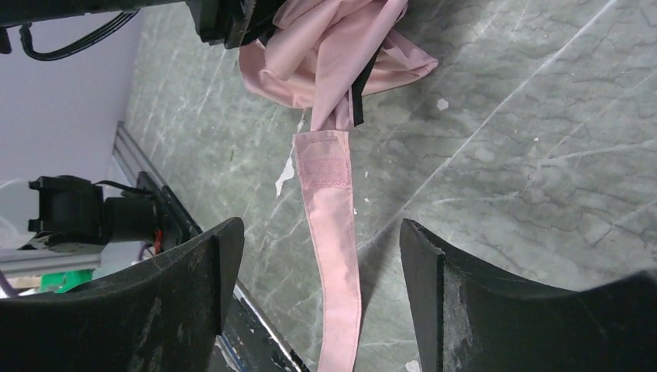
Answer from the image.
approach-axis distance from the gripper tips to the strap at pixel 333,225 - 2.9 cm
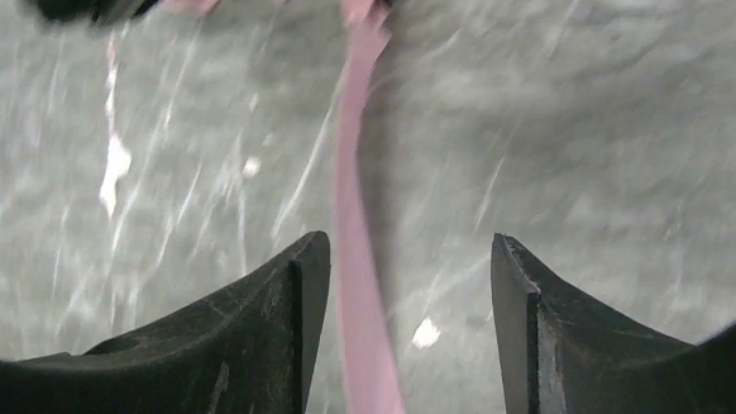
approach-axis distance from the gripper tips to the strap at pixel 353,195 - 6.3 cm
